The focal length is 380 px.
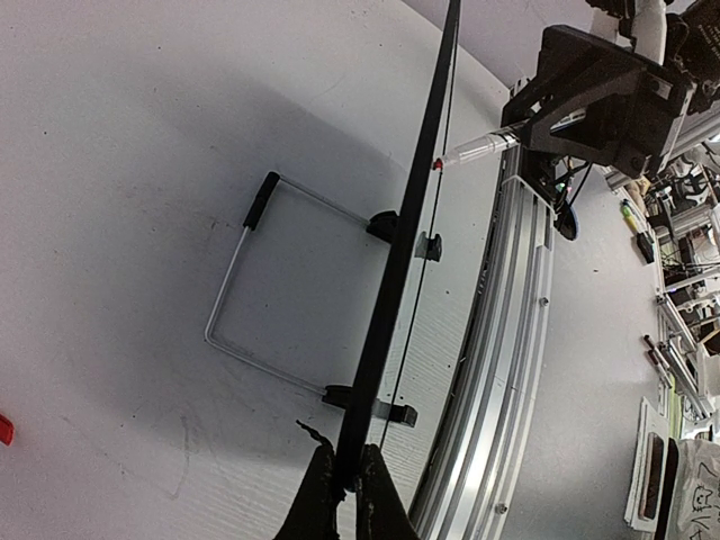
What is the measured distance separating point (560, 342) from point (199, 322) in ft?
1.366

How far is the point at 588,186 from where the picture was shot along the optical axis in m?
0.648

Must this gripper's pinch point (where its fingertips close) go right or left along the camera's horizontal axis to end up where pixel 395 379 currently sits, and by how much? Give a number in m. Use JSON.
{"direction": "right", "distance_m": 0.037}

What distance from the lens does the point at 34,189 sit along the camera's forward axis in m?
0.219

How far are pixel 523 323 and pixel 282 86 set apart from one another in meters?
0.367

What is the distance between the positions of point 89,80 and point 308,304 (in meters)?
0.287

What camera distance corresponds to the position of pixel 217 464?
223 millimetres

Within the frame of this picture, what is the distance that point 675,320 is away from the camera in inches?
25.77

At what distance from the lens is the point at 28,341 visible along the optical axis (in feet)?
0.619

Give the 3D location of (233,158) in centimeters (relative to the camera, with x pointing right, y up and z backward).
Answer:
(-10.0, 9.0, -31.0)

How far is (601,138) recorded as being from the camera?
178 millimetres

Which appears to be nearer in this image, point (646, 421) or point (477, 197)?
point (477, 197)

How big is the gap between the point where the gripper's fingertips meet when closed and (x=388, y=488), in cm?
2.5

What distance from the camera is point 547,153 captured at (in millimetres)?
527

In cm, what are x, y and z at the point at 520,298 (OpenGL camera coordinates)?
(19.3, -4.0, -40.6)

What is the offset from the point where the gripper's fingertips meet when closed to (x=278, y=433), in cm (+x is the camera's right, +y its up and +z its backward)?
(-5.1, -6.9, -15.6)

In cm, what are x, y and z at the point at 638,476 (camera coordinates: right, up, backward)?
(46.6, -34.5, -43.0)

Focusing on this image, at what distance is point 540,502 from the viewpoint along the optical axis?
32.8 cm

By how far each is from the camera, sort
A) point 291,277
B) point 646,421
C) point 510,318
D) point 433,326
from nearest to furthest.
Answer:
1. point 291,277
2. point 433,326
3. point 510,318
4. point 646,421

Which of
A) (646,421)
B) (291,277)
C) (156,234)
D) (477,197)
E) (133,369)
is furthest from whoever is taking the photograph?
(646,421)

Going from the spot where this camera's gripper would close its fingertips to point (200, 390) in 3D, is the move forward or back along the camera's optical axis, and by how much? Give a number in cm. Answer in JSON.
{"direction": "forward", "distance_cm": 14.3}

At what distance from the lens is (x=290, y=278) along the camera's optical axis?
0.975ft

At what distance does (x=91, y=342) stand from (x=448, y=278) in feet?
1.048

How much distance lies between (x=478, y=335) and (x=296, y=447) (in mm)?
211

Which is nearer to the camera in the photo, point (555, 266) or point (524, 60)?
point (555, 266)

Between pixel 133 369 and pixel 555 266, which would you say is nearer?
pixel 133 369

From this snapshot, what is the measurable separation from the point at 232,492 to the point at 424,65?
56.5 cm
